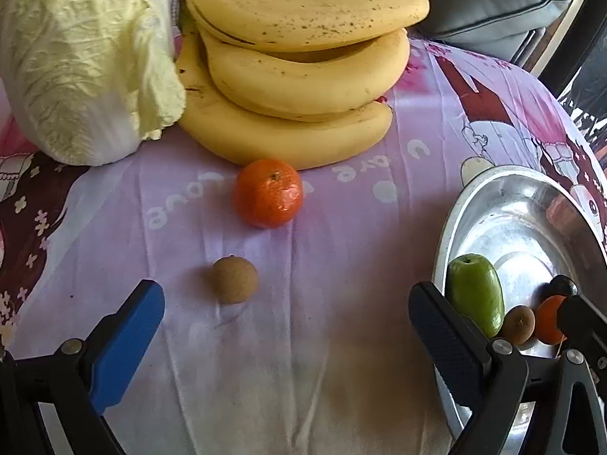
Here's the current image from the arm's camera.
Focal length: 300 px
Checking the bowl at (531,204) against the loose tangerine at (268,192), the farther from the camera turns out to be the bowl.
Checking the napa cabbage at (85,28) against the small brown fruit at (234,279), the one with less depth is the napa cabbage.
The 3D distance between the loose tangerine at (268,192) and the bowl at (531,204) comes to 22.5 centimetres.
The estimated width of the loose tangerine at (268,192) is 4.1 centimetres.
